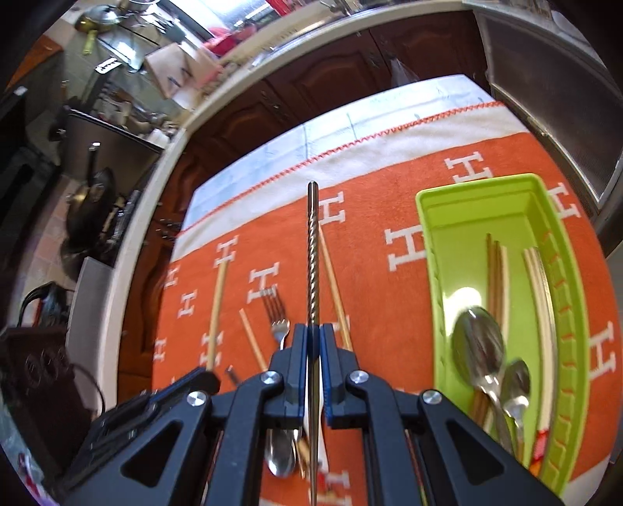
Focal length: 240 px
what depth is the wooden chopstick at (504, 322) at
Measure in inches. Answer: 5.3 in
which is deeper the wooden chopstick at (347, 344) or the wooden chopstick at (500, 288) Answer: The wooden chopstick at (347, 344)
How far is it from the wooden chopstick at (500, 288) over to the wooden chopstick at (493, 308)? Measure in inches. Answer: 0.7 in
